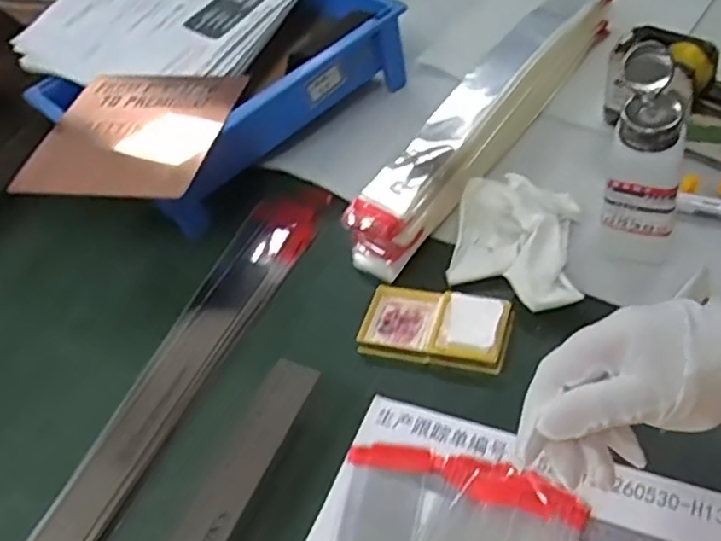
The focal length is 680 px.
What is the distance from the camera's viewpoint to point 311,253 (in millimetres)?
584

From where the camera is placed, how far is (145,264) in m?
0.622

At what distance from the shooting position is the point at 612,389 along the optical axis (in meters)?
0.294

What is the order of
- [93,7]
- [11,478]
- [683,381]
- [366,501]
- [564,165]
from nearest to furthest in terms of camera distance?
[683,381] → [366,501] → [11,478] → [564,165] → [93,7]

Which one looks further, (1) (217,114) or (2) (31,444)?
(1) (217,114)

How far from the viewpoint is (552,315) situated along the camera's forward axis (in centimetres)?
48.2

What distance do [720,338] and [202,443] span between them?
1.111ft

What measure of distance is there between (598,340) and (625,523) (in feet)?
0.489

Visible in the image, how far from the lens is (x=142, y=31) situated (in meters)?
0.694

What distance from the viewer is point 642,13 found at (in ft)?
3.097

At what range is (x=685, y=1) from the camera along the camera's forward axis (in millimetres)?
892

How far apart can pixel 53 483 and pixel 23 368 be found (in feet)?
0.347

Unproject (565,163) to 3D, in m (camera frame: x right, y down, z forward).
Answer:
(0.185, -0.096, 0.594)

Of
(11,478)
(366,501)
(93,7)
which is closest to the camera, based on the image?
(366,501)

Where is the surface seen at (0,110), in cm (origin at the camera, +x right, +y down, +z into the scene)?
(-33.7, -15.2, 69.8)

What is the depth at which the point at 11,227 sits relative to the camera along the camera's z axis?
645mm

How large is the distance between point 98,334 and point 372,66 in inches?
13.69

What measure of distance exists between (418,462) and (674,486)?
0.160 m

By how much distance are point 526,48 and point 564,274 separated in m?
0.235

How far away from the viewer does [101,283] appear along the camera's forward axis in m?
0.613

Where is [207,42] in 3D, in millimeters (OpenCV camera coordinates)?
(-143, -218, 677)

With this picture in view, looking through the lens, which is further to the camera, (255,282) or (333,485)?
(255,282)
